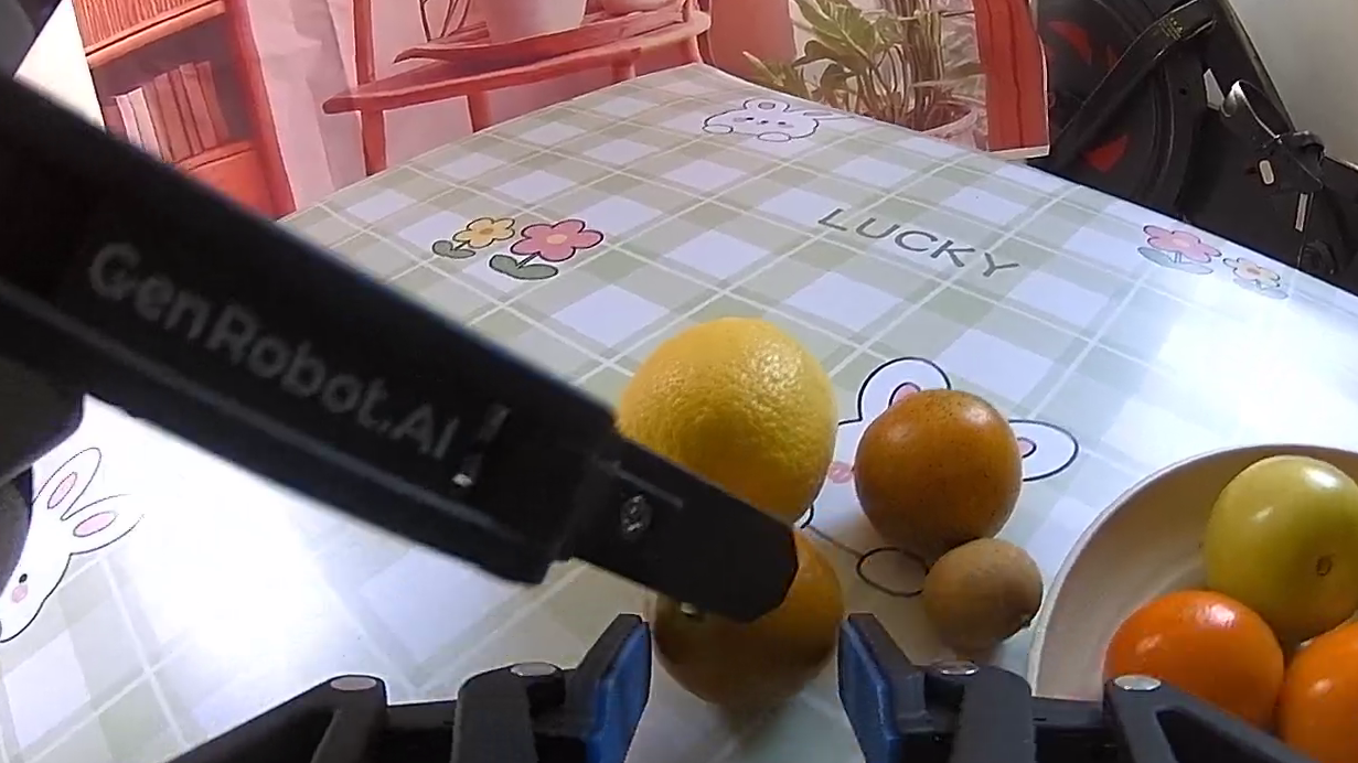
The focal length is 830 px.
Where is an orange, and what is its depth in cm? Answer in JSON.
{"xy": [1195, 640], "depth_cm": 14.5}
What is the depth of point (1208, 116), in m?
0.92
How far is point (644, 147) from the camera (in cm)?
44.7
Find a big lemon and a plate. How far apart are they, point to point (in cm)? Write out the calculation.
Big lemon: pixel (735, 401), depth ~ 18.8 cm
Plate: pixel (1140, 550), depth ~ 18.4 cm
Gap across the image ~ 10.6 cm
Depth gap = 18.8 - 18.4 = 0.4 cm
Distance = sqrt(gap across the image**2 + depth gap**2) = sqrt(10.6**2 + 0.4**2) = 10.6 cm
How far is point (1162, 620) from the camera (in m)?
0.15
